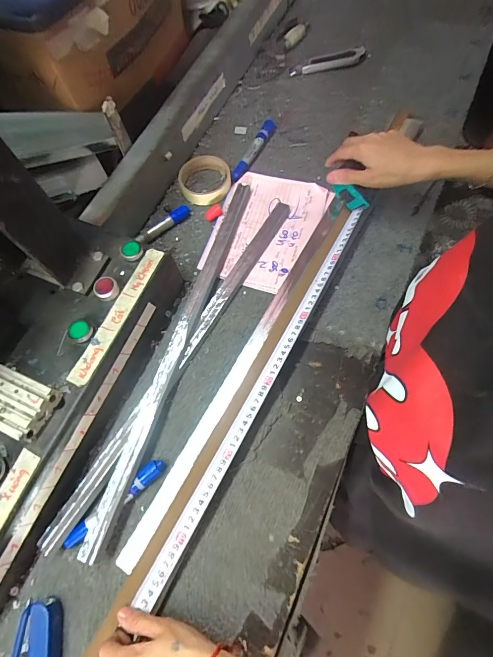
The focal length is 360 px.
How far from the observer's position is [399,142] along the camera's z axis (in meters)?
0.464

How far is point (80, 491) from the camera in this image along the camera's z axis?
1.378ft

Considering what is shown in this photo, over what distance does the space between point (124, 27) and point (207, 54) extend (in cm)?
15.7

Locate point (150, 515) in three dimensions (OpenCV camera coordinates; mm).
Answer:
(-111, 216, 412)

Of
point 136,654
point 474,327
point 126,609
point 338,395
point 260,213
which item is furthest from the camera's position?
point 260,213

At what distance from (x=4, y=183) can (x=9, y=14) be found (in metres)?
0.237

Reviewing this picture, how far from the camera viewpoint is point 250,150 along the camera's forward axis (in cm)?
62.2

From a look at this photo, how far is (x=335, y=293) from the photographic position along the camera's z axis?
1.685 ft

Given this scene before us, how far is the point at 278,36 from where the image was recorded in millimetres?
738

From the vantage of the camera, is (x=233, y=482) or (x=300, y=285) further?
(x=300, y=285)

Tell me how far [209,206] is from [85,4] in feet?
0.926

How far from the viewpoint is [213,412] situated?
1.490ft

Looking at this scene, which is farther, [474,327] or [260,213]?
[260,213]

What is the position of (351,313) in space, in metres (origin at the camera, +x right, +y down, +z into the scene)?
(0.147, -0.020, 0.500)

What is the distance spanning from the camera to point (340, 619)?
1125mm

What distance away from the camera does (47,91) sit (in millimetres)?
482

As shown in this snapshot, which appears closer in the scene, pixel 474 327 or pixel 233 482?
pixel 474 327

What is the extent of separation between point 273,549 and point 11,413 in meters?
0.318

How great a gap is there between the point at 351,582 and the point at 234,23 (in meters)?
1.523

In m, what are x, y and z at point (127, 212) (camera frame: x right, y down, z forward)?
(-0.180, -0.176, 0.541)

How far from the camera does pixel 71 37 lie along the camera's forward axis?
1.435ft

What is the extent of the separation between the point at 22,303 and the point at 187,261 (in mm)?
231

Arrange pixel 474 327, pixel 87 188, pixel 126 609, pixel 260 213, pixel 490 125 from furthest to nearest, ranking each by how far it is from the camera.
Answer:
pixel 490 125 → pixel 260 213 → pixel 87 188 → pixel 126 609 → pixel 474 327
